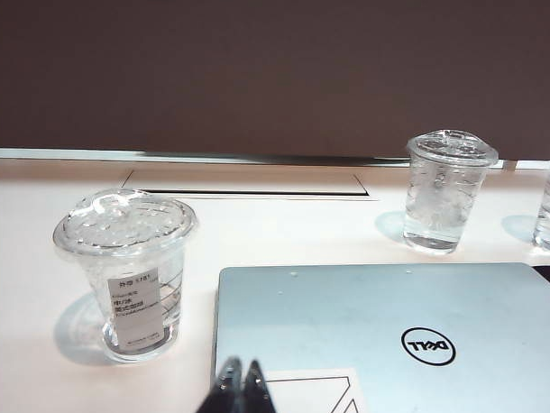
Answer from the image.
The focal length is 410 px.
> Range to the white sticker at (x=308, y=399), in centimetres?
26.9
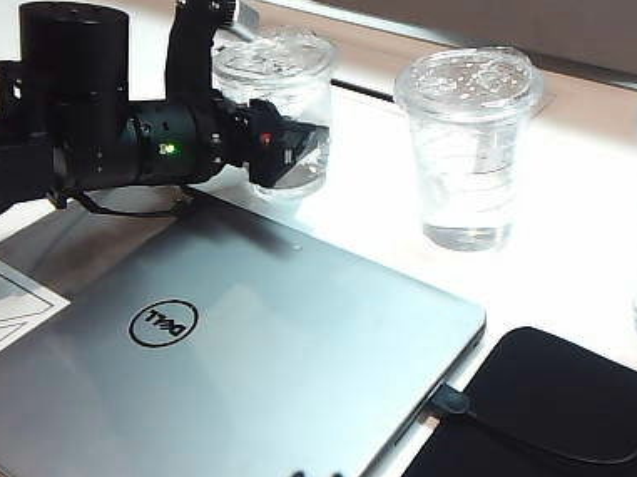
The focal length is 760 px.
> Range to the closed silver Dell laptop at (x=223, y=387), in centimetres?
42.8
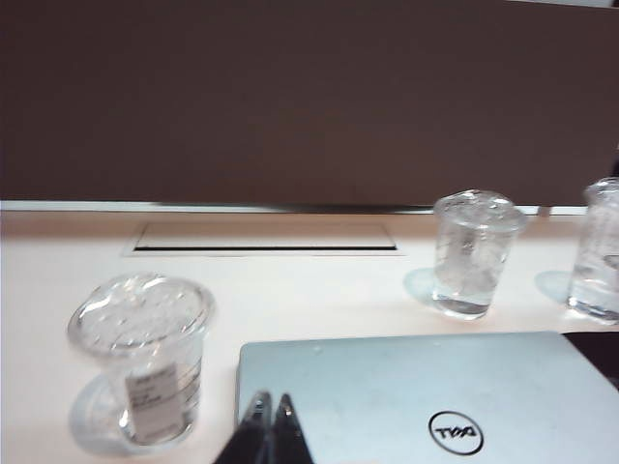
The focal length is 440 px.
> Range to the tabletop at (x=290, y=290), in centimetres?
54.3
